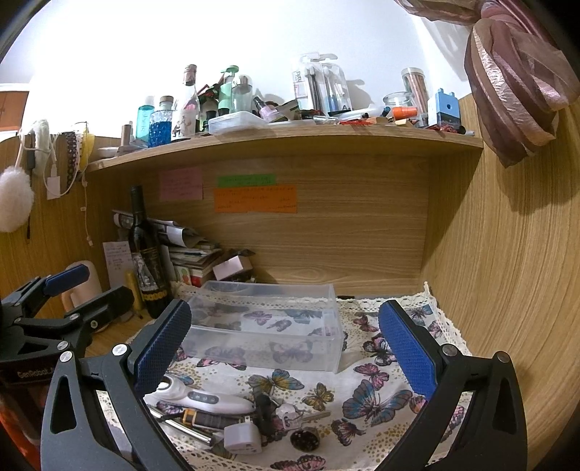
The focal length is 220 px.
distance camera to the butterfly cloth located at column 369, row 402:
22 cm
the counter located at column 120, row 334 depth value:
35 cm
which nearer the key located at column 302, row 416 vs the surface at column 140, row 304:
the key located at column 302, row 416
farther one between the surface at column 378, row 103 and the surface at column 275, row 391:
the surface at column 378, row 103
